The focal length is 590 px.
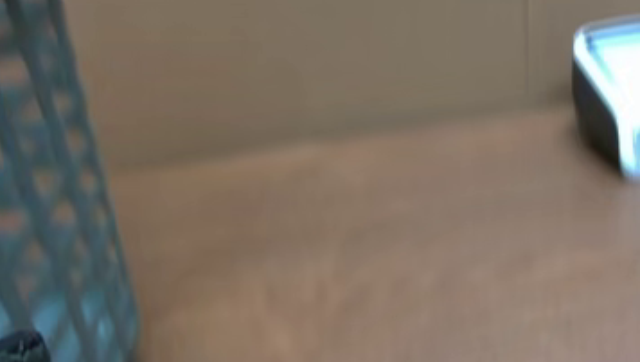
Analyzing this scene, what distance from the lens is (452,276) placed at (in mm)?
399

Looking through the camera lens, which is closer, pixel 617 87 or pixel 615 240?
pixel 615 240

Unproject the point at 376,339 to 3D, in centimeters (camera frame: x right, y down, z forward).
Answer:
(3.5, 9.7, 36.2)

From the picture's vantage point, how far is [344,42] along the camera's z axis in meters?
0.602

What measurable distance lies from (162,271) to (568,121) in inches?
16.11

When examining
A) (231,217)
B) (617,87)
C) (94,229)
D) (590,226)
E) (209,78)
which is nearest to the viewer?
(94,229)

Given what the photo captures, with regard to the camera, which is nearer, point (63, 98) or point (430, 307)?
point (63, 98)

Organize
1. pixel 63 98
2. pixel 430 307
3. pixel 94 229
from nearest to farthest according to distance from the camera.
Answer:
pixel 63 98 < pixel 94 229 < pixel 430 307

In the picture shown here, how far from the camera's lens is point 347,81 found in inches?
24.48

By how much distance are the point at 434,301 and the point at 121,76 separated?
1.418ft

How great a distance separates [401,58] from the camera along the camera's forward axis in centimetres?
60.5

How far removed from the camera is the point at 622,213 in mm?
426

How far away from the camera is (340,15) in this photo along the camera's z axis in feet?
1.935

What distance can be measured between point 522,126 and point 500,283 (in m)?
0.246

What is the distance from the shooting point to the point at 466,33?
23.12 inches

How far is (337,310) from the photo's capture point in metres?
0.392

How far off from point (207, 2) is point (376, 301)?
0.364 meters

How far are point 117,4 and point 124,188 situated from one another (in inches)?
7.50

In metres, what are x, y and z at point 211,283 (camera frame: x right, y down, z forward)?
(-0.081, 0.077, 0.446)

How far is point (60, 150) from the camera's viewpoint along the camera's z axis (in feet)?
0.880

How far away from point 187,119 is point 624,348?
49.0 centimetres

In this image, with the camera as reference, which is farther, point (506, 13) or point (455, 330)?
point (506, 13)

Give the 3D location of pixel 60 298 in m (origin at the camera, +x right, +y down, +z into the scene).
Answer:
(-0.112, 0.050, 0.259)
